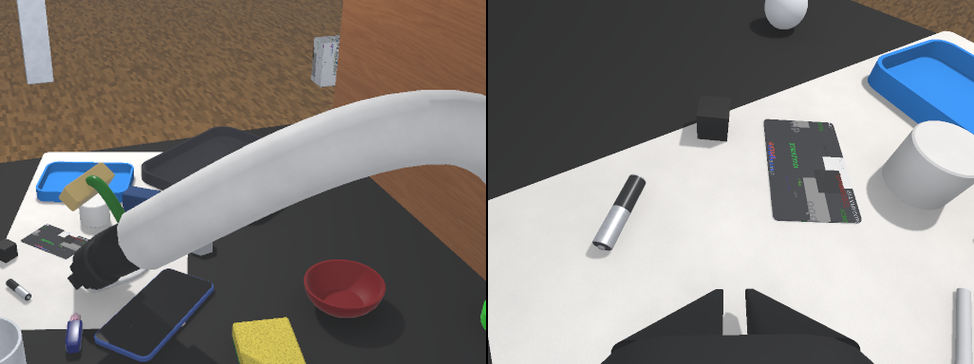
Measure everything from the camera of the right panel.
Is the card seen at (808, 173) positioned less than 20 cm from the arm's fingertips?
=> Yes.
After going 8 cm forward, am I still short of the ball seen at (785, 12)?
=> Yes.
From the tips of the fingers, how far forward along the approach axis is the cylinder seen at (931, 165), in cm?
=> Around 4.1 cm forward.
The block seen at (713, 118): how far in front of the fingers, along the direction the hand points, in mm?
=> About 76 mm along the axis.
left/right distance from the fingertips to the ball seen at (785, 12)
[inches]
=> Estimate: 2.0 in to the right.
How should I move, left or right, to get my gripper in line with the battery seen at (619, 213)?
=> Easy: left.
